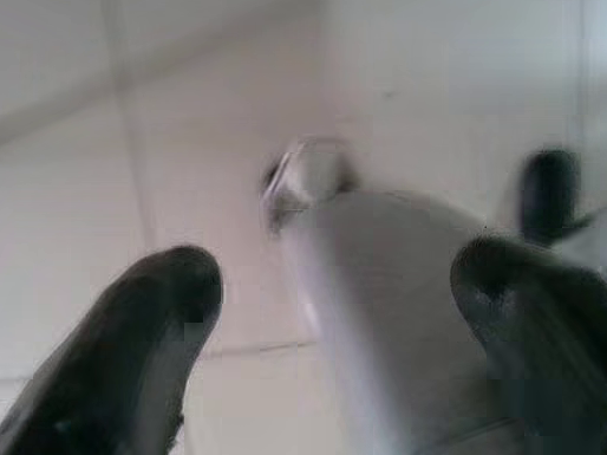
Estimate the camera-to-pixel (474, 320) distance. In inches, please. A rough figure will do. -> 4 in.
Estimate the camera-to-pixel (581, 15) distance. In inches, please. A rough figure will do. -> 25 in.
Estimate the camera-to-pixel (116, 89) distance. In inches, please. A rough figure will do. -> 24 in.
